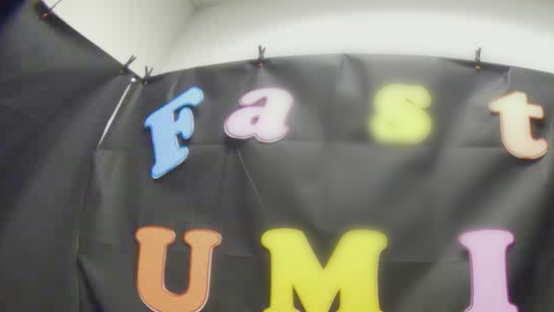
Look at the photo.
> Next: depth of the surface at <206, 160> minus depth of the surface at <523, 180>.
The extra depth of the surface at <206, 160> over the surface at <523, 180> is 37.4 cm.
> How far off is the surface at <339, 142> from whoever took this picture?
The surface at <339, 142> has a depth from the camera of 101.6 cm.
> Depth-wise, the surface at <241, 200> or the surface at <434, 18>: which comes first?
In the depth comparison of the surface at <241, 200> and the surface at <434, 18>, the closer one is the surface at <241, 200>.
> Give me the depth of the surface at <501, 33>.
The camera sees the surface at <501, 33> at a depth of 106.9 cm.
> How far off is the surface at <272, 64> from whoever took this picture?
The camera is separated from the surface at <272, 64> by 126.7 cm.
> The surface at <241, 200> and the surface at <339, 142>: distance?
The segment joining the surface at <241, 200> and the surface at <339, 142> has a length of 36.0 cm.
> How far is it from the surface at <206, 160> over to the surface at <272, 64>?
The surface at <206, 160> and the surface at <272, 64> sit about 47.4 cm from each other.
